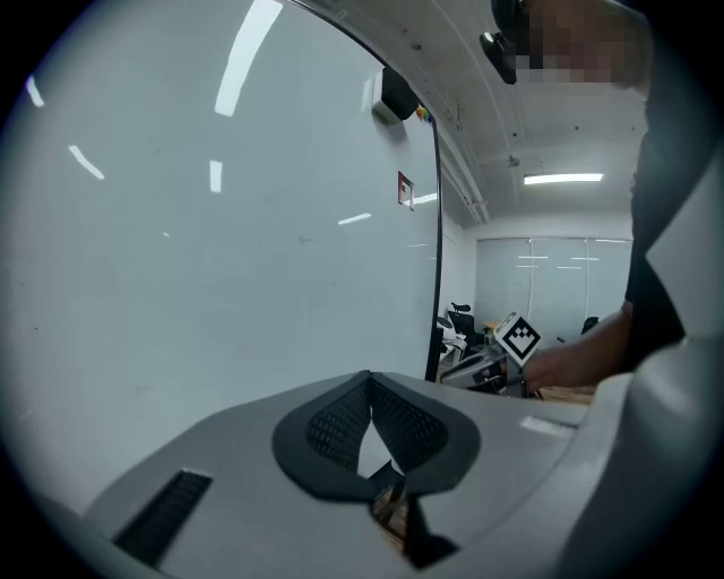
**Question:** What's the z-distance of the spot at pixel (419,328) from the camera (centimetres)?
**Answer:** roughly 31.3 centimetres

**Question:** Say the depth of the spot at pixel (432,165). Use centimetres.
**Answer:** roughly 33.0 centimetres

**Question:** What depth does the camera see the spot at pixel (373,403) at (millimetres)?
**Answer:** roughly 94 millimetres

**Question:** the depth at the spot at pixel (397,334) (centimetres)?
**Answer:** roughly 26.1 centimetres

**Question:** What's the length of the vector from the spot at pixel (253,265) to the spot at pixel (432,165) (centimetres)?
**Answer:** roughly 41.9 centimetres

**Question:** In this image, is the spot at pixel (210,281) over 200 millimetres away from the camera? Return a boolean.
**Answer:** false

